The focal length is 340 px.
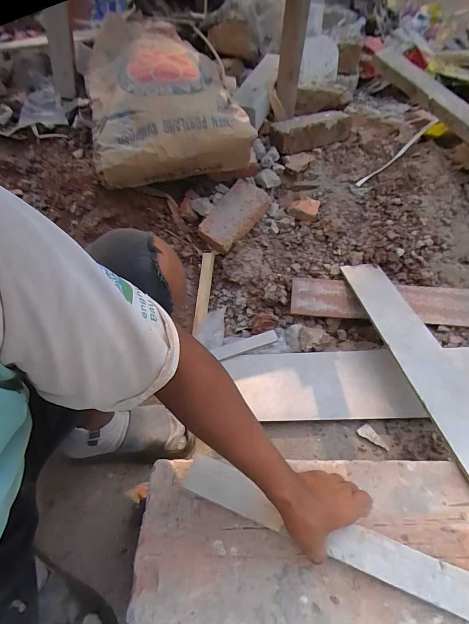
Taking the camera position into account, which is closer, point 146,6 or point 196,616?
point 196,616

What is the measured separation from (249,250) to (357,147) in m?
0.44

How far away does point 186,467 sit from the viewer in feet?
1.77

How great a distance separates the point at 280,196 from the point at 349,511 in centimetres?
79.4

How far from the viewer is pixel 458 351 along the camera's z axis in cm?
73.5

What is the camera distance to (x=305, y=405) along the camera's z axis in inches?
26.73

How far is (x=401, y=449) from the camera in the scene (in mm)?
630

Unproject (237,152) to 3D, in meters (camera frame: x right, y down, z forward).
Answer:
(0.007, -0.378, 0.801)

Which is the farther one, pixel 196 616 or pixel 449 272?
pixel 449 272

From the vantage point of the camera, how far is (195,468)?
0.49 metres

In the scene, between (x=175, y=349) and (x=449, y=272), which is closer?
(x=175, y=349)

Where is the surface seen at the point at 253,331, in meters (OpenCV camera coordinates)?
(0.045, 0.048, 0.823)

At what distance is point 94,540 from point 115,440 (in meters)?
0.16

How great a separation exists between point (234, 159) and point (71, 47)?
60.2 centimetres

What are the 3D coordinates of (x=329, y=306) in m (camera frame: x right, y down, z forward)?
(0.233, -0.012, 0.826)

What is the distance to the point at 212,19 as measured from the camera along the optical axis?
4.525 feet

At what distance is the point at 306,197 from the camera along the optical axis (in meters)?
0.91

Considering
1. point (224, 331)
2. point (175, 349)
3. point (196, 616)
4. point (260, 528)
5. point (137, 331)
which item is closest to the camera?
point (137, 331)

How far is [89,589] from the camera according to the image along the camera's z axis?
0.51m

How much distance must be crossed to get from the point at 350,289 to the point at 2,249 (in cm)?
77.8

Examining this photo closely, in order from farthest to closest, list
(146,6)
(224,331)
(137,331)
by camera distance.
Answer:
(146,6) → (224,331) → (137,331)

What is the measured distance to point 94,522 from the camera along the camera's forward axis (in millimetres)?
592

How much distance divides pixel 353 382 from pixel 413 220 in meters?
0.48
